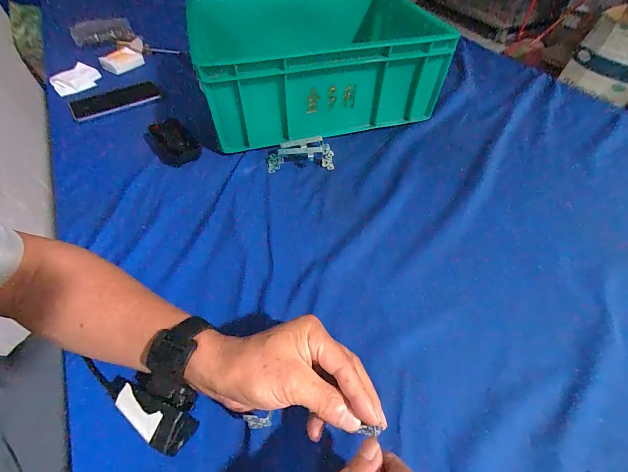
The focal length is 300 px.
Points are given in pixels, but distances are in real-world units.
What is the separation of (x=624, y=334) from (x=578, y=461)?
0.15 metres

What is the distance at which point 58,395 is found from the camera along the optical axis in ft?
1.22

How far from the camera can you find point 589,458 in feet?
0.85

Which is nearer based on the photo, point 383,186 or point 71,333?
point 71,333

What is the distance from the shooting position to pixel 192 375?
25.0cm

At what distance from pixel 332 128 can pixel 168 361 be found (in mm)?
446

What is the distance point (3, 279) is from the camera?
0.26 metres

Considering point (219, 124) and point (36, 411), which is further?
point (219, 124)

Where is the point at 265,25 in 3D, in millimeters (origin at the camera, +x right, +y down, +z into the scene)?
(-117, -512, 741)

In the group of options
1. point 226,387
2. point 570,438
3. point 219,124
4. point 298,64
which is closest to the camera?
point 226,387

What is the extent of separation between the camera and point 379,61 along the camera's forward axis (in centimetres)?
46.6

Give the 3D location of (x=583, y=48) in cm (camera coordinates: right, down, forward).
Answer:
(149.5, -103.7, 169.1)

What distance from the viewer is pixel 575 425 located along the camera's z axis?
0.903 feet

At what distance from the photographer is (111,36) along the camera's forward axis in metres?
0.72

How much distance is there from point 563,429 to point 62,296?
46.8cm

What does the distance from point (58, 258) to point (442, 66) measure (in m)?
0.59

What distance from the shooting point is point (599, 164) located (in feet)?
1.73

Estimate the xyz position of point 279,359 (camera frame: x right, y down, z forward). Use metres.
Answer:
(-0.027, 0.094, 0.234)

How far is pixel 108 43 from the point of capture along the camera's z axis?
0.70 m

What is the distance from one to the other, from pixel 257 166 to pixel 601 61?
7.192ft

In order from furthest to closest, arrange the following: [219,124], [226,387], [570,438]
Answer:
1. [219,124]
2. [570,438]
3. [226,387]

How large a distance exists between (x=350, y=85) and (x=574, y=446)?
1.656ft

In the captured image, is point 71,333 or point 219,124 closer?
point 71,333
